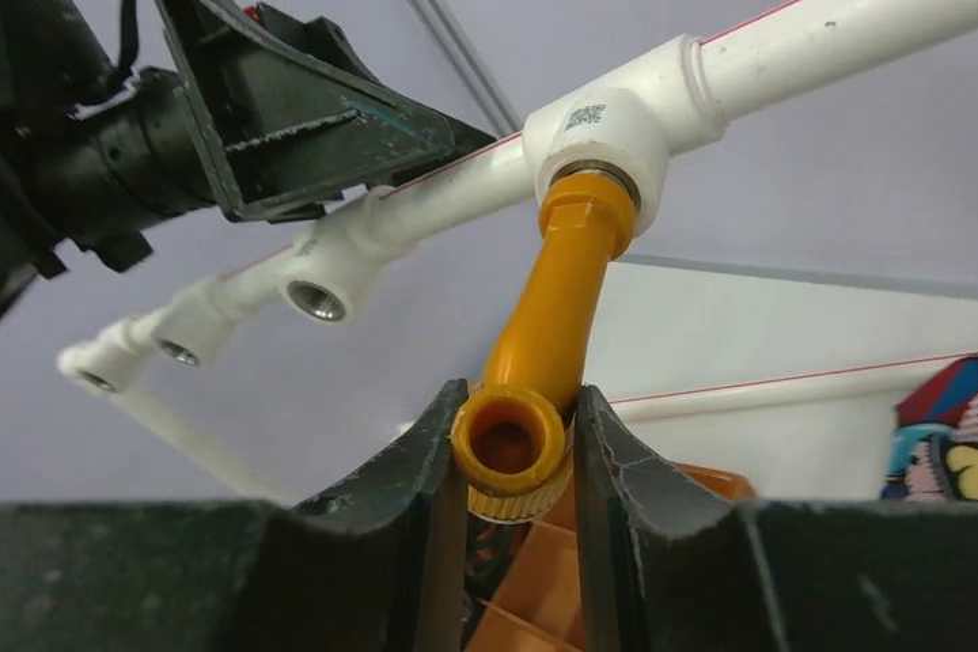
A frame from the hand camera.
Are the gripper fingertips closer than 8 cm to the orange-yellow faucet at [508, 433]? (yes/no)
Answer: Yes.
